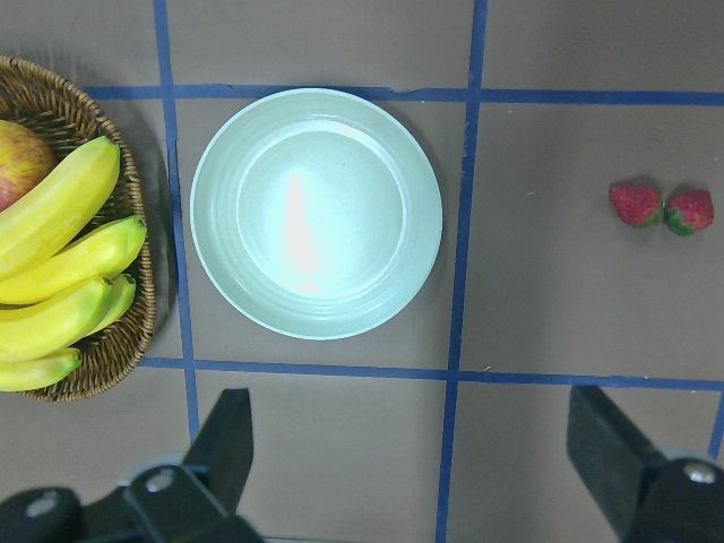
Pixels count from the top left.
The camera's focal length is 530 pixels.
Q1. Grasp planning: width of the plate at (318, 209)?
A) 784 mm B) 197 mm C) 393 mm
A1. B) 197 mm

